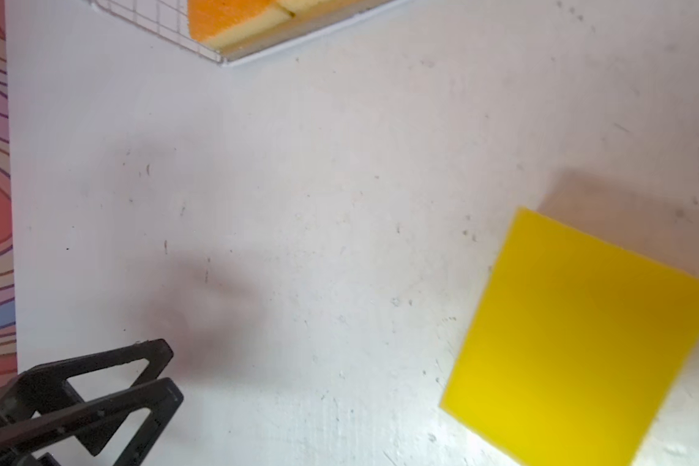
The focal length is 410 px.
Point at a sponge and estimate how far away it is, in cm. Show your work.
Location: (582, 358)
Opposite edges: (512, 458), (623, 249)
Span in pixels = sqrt((623 - 512)**2 + (458 - 249)**2) = 237 px
True span ~ 8.6 cm
Distance = focal length * true span / span in pixels = 410 * 8.6 / 237 = 14.9 cm
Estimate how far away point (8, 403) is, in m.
0.228
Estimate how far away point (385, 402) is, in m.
0.224
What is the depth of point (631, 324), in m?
0.140
